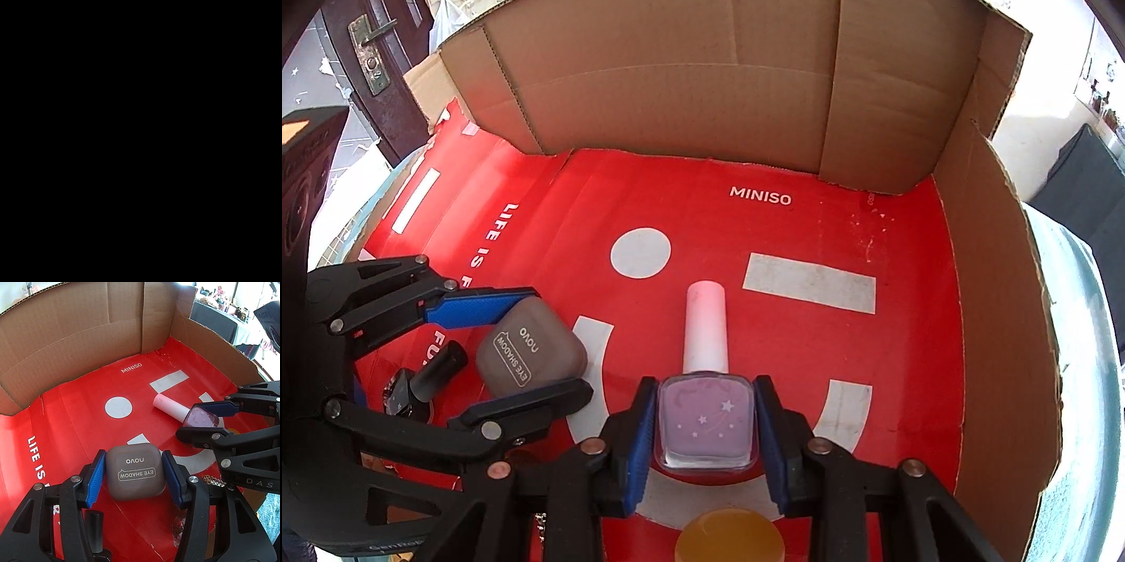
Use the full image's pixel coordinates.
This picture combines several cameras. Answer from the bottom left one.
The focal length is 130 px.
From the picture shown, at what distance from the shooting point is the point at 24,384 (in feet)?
0.387

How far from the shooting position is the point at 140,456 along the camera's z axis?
107 mm

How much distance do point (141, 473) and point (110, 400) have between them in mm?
96

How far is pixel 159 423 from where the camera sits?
0.487ft

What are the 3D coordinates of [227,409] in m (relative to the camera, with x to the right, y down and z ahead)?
(0.094, -0.013, 0.120)

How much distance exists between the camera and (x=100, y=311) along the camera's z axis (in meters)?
0.110

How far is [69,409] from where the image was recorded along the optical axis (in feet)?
0.469

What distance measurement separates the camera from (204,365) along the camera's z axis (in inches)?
7.08

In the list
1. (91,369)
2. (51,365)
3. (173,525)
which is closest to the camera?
(173,525)

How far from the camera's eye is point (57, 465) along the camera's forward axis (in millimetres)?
113

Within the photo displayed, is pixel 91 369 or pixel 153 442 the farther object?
pixel 91 369

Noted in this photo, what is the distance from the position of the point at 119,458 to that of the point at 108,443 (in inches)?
1.25

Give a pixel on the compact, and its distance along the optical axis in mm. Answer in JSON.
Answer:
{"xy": [136, 471], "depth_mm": 99}

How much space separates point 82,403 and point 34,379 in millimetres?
77

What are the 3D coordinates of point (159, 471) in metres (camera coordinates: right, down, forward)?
(0.016, 0.040, 0.102)

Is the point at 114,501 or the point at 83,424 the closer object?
the point at 114,501

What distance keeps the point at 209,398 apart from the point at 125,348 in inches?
5.76

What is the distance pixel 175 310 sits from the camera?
15.7cm
